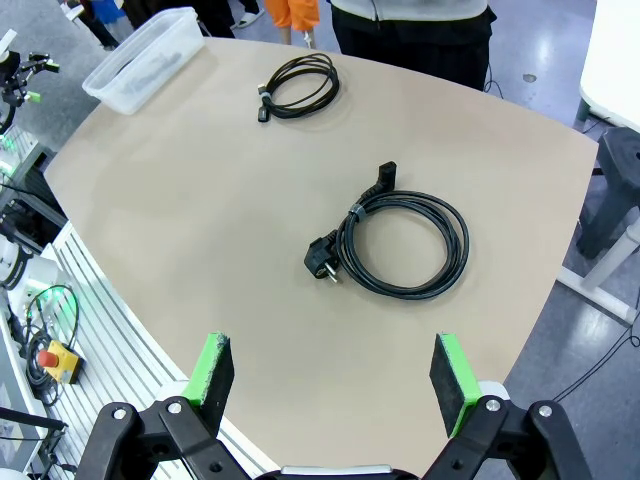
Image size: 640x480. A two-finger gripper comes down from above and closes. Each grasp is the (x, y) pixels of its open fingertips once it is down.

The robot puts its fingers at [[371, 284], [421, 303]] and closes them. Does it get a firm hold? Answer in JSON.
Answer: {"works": false, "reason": "too_narrow"}

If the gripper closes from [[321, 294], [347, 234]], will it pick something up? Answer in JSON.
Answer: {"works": false, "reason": "finger_hits_object"}

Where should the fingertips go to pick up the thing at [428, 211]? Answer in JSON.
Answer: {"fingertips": [[302, 270], [368, 256]]}

